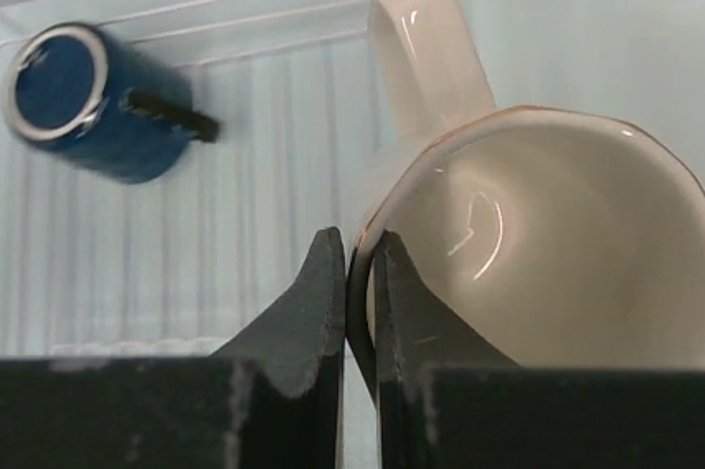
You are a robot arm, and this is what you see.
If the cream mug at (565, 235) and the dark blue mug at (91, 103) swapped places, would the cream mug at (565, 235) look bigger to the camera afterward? No
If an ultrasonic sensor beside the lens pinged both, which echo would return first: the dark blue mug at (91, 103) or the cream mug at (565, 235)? The cream mug
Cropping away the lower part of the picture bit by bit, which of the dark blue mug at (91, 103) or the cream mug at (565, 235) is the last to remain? The dark blue mug
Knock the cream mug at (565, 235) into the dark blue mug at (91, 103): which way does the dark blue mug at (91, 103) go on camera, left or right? Left
